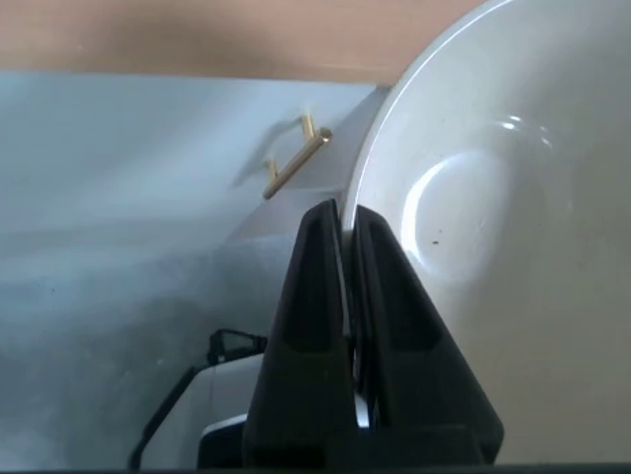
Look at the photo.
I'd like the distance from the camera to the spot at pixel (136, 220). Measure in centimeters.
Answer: 53.4 cm
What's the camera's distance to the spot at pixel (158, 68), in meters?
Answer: 0.210 m
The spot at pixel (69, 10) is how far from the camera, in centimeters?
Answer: 18.9 cm
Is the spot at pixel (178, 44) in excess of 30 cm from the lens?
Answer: no
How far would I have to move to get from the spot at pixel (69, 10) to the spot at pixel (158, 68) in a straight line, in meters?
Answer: 0.042 m
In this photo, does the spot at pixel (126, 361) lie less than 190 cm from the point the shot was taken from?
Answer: yes
